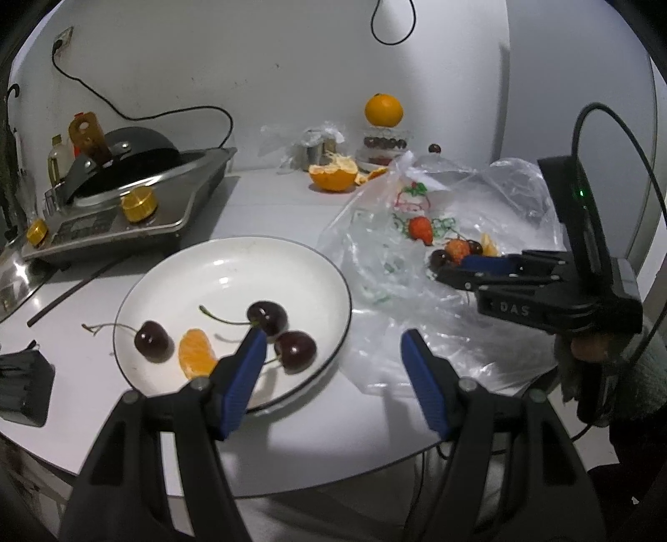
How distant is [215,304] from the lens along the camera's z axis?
20.1 centimetres

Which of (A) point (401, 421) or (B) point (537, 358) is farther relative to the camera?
(B) point (537, 358)

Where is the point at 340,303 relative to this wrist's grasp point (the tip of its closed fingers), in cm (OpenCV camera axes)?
(0.7, -1.1, 5.0)

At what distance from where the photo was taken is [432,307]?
19.8 centimetres

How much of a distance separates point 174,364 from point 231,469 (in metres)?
0.083

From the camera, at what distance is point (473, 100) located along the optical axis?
2.197 feet

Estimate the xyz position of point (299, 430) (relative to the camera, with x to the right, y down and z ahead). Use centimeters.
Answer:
(-1.9, 9.3, 12.6)

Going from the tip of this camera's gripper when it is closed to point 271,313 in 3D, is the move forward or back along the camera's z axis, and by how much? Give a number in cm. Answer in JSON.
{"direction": "forward", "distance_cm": 3.5}

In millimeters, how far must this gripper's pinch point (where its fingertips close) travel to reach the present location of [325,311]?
60

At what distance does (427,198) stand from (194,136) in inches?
23.32

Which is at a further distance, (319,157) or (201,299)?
(319,157)

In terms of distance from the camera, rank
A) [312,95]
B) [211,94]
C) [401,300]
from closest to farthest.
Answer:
[401,300]
[211,94]
[312,95]

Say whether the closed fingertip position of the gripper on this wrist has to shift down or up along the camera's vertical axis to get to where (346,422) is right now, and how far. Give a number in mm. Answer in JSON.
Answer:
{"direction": "down", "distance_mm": 56}

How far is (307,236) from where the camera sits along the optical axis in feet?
1.054

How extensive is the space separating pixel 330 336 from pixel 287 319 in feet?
0.111

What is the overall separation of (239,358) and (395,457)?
10.4 centimetres

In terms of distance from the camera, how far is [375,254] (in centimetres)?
28.0

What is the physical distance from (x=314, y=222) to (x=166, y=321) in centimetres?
23.9

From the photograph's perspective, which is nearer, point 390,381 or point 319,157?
point 390,381

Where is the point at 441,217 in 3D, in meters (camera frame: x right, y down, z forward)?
(0.163, -0.078, 0.350)

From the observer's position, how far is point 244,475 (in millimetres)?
99

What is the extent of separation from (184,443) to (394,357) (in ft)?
0.493

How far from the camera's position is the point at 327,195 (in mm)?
457

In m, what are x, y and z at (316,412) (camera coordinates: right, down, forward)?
(-0.009, 0.086, 0.137)

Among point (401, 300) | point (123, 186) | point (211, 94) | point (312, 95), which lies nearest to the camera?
point (401, 300)

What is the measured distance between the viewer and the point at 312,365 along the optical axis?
0.147 meters

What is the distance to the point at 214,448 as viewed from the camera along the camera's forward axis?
0.051 metres
